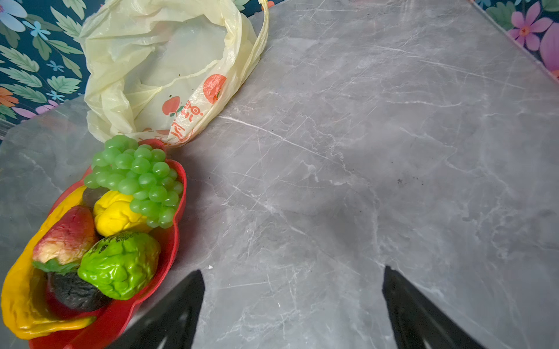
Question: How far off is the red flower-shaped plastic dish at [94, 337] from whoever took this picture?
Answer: 0.204 meters

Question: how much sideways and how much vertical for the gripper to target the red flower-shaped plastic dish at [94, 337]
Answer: left: 0.203 meters and down: 0.148 meters

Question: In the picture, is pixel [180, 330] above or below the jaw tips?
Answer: below

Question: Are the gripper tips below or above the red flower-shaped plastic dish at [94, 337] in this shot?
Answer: above

